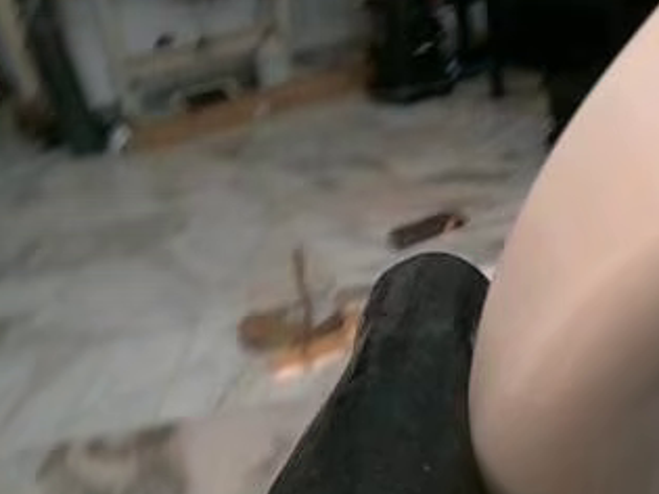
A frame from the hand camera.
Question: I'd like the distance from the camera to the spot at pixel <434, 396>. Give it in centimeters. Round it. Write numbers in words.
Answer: seven centimetres

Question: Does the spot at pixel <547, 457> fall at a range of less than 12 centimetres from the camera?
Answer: yep

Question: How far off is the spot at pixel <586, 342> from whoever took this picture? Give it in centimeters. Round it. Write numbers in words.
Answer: six centimetres

